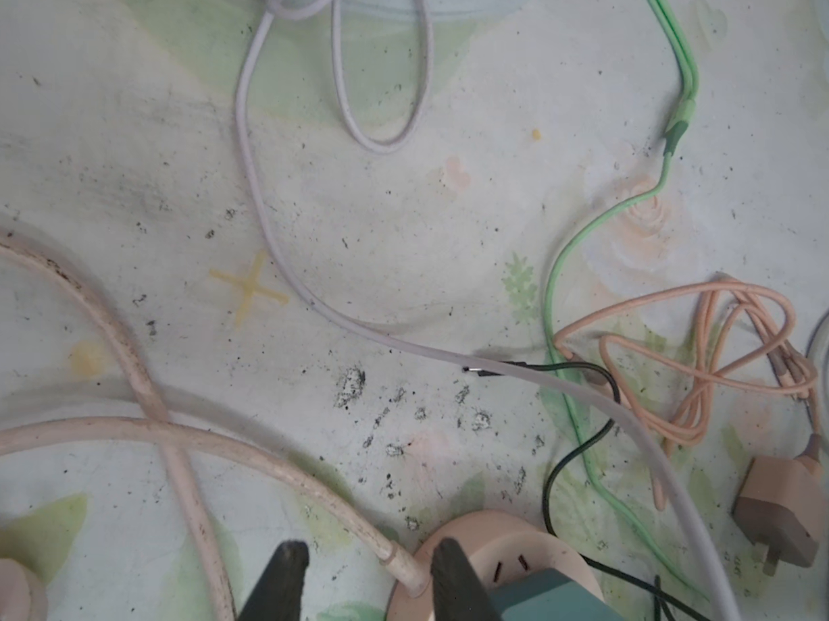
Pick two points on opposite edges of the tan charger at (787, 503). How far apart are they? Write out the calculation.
Real size ~ 5.7 cm
Edges: (732, 511), (828, 498)
Size in the image = sqrt((828 - 732)**2 + (511 - 498)**2) = 97 px
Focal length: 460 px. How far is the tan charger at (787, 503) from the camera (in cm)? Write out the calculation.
Distance from the camera = focal length * real size / size in the image = 460 * 5.7 / 97 = 27.0 cm
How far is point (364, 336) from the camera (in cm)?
20.2
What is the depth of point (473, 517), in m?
0.208
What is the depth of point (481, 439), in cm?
22.4
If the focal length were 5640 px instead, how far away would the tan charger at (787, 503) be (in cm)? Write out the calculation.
Distance from the camera = focal length * real size / size in the image = 5640 * 5.7 / 97 = 331.4 cm
